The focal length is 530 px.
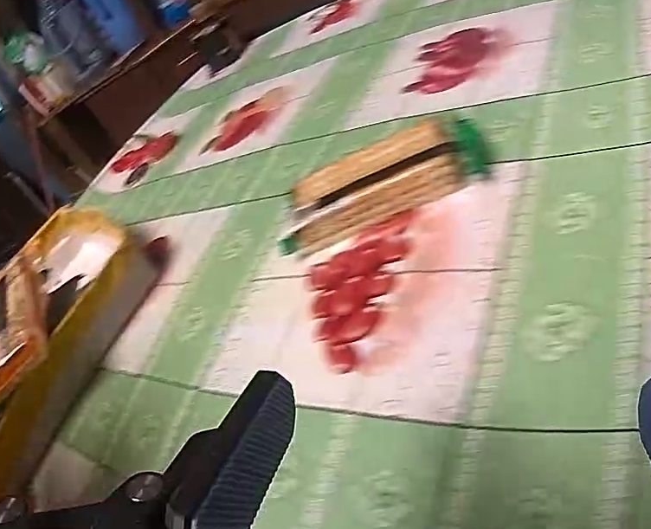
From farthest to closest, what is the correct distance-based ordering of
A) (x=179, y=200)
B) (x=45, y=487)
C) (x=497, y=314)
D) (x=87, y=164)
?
1. (x=87, y=164)
2. (x=179, y=200)
3. (x=45, y=487)
4. (x=497, y=314)

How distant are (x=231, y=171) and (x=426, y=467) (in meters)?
0.297

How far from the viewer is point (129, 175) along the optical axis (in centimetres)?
56.1

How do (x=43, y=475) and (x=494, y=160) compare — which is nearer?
(x=494, y=160)

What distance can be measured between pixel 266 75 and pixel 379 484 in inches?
18.35

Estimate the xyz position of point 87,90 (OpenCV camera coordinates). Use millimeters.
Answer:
(-854, -566, 1650)

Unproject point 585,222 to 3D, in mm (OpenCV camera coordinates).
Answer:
(104, -17, 195)

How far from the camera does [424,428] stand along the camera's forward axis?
17.8 cm

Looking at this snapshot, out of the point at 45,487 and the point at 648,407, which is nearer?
the point at 648,407

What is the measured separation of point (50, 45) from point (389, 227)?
1.839 metres

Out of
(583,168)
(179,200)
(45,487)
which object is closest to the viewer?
(583,168)

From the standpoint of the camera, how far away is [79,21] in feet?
5.145

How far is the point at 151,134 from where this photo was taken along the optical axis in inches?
24.56

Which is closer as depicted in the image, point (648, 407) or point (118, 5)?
point (648, 407)

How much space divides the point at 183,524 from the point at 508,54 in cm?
33.0

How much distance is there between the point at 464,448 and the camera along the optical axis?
16.5cm

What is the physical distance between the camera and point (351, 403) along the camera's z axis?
0.203m

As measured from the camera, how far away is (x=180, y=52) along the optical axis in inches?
58.98

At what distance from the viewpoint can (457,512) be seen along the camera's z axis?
5.96 inches

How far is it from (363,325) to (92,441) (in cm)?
18.8

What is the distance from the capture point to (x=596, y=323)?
165mm

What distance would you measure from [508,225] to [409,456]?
0.107 meters

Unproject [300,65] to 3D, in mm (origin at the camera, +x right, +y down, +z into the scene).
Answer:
(-31, -195, 506)
